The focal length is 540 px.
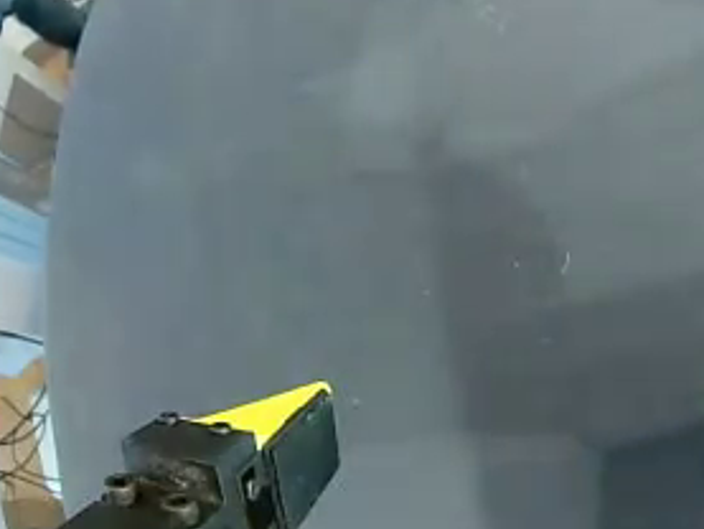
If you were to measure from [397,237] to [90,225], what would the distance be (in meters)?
0.229

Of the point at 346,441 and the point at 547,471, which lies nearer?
the point at 547,471

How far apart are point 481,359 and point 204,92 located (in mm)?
244

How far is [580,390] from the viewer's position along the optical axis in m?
0.232

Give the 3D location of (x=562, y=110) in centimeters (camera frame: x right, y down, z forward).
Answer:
(11.0, -8.2, 25.8)

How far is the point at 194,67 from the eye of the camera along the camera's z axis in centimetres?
34.8

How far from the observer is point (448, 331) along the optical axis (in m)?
0.258

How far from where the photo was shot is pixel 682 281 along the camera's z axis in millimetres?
223

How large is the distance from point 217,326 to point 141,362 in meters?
0.065

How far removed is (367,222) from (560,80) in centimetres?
13.1

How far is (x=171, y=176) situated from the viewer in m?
0.334

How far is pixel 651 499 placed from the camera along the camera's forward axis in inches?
8.31

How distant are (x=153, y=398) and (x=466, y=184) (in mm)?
227

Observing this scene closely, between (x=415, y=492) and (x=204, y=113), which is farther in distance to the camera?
(x=204, y=113)

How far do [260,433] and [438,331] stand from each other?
7.18 inches

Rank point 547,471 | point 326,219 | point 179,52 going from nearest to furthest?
point 547,471, point 326,219, point 179,52

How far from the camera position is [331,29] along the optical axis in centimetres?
31.6

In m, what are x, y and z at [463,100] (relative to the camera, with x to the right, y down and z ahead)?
(0.059, -0.090, 0.278)

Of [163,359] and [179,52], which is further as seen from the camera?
[179,52]

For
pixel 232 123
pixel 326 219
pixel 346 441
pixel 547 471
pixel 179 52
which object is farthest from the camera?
pixel 179 52

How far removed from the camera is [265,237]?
0.989 ft

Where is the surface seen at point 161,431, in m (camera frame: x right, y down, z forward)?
(-0.033, 0.028, 0.083)

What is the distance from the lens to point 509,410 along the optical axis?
24.2 centimetres
